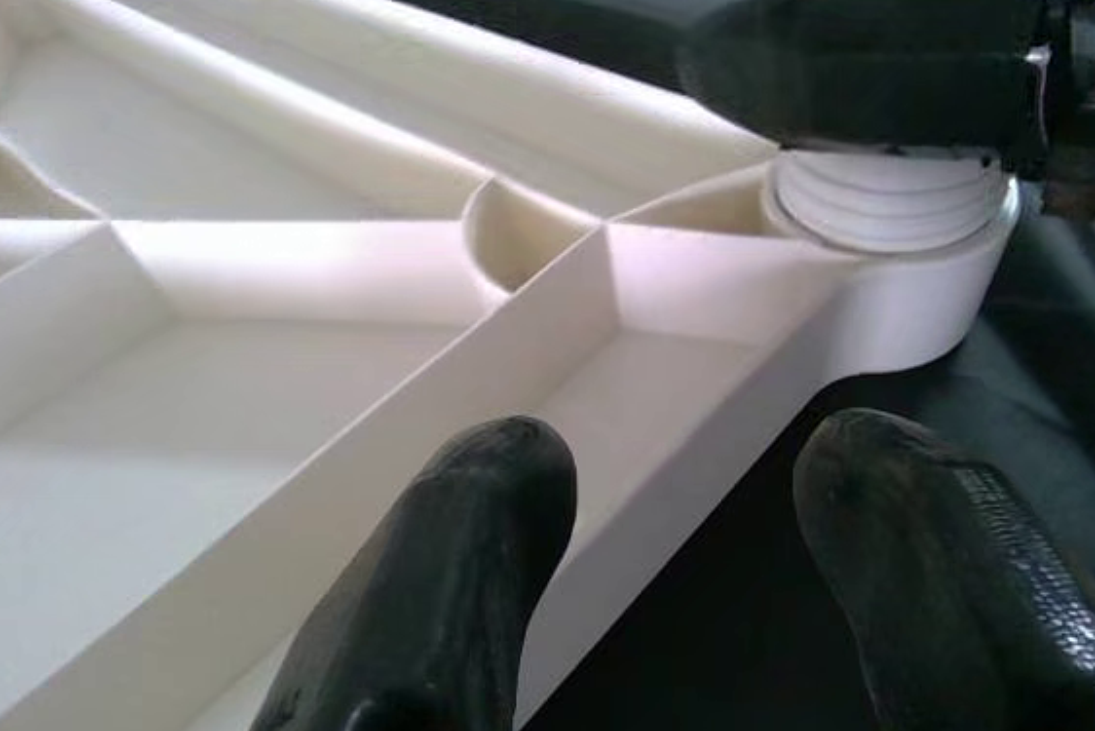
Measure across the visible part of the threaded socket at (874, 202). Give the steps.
Physical size: about 4.6 cm
Edge pixels: (773, 199), (999, 206)
Size in pixels = sqrt((999 - 773)^2 + (206 - 199)^2) = 226 px
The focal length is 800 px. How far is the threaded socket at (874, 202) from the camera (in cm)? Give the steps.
Depth = focal length * physical size / size in pixels = 800 * 4.6 / 226 = 16.3 cm
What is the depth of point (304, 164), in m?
0.238
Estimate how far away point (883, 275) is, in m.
0.161
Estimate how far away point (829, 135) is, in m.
0.133
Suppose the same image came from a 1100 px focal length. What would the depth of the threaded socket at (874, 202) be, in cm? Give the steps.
Depth = focal length * physical size / size in pixels = 1100 * 4.6 / 226 = 22.4 cm
